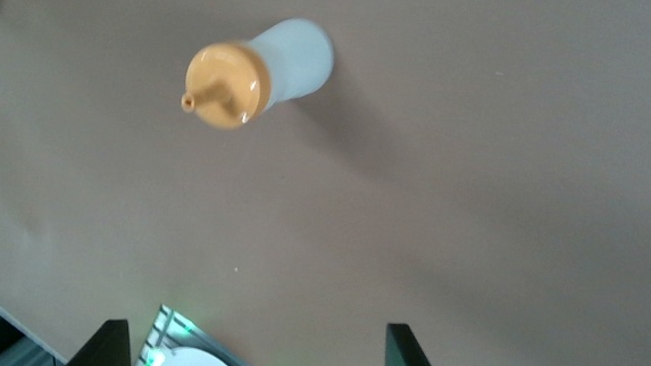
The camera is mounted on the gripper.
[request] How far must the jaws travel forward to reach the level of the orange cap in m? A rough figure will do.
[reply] 0.12
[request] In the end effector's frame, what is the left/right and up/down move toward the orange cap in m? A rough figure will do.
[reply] 0.03 to the left, then 0.11 up
